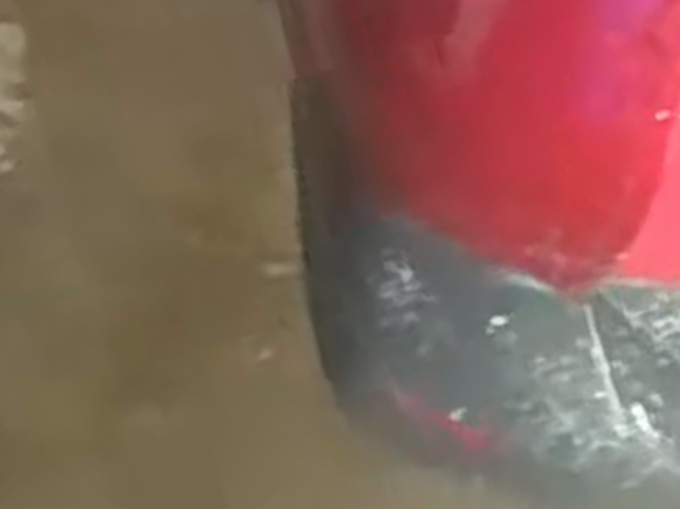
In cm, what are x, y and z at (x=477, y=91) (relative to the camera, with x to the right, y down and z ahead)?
(7.8, -9.2, 87.7)

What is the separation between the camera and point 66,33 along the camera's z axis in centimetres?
177.9

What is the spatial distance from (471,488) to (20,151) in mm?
606

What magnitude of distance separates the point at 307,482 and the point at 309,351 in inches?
5.62

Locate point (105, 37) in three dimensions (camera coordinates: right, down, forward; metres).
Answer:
(-0.269, -0.249, 1.775)

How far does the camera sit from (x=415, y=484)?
1533 millimetres

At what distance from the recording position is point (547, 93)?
85.1cm

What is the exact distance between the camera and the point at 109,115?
5.691 feet

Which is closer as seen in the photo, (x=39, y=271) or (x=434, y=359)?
(x=434, y=359)

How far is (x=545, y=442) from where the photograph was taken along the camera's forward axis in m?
0.902

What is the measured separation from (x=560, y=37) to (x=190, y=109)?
3.056ft

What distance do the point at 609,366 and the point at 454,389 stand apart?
100mm

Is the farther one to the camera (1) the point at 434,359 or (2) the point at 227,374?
(2) the point at 227,374

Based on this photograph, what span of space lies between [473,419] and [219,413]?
0.715 meters

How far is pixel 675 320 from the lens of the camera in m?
0.858

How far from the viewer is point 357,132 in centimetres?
94.8

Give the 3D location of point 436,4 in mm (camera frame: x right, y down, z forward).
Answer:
(48, -123, 765)

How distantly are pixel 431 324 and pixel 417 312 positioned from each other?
0.010 meters

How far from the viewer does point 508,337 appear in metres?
0.852

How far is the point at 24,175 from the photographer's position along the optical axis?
66.33 inches
